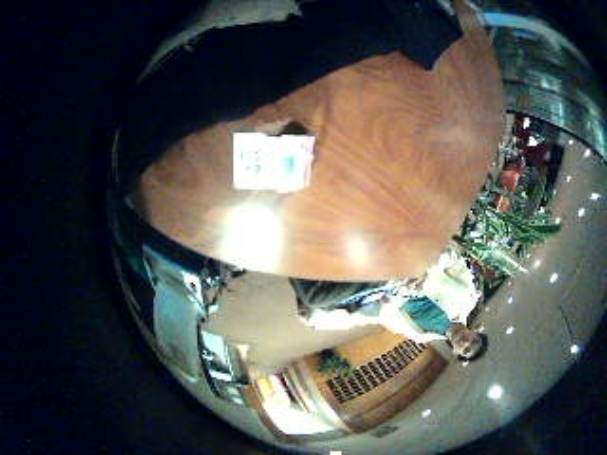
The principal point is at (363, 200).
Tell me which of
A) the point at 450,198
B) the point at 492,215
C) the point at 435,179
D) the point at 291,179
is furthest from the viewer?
the point at 492,215

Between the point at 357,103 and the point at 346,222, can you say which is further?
the point at 346,222

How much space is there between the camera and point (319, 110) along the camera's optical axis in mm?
81

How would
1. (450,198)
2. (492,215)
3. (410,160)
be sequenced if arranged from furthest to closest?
(492,215) → (450,198) → (410,160)

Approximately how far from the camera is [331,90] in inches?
3.07

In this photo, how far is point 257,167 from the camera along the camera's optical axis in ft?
0.239

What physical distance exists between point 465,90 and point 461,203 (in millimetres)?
228

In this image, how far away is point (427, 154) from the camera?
0.152m

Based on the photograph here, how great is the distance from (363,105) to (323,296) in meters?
0.613

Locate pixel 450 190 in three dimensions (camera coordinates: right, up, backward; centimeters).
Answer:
(14.7, 1.7, -22.0)

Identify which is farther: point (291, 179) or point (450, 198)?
point (450, 198)

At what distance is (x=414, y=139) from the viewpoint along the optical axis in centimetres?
13.2

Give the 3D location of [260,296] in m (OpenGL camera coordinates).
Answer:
(-0.962, -0.897, -0.966)

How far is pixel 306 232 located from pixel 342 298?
21.49 inches

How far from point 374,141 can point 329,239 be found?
98mm

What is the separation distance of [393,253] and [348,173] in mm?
149

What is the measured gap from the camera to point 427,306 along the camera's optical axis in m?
0.607

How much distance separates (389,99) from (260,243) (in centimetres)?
15.8

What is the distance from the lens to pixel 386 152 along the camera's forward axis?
0.122 m

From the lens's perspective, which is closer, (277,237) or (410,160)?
(277,237)

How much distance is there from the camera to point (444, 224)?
270 millimetres

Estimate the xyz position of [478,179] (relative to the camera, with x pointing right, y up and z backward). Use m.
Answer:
(0.282, 0.052, -0.289)

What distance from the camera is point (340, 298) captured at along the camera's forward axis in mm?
504
